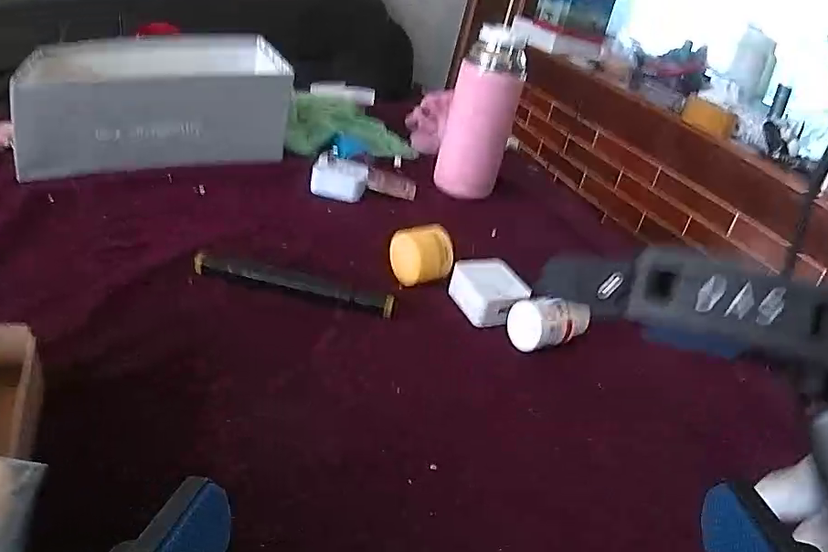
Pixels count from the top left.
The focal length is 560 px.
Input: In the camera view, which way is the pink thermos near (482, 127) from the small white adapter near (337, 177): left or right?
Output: right
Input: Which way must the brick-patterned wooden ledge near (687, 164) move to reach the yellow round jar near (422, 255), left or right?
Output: left
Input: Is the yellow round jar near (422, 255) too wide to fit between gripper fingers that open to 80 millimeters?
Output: no
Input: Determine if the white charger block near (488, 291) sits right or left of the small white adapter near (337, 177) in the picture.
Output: right
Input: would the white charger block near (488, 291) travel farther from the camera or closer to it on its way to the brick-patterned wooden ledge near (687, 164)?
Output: farther
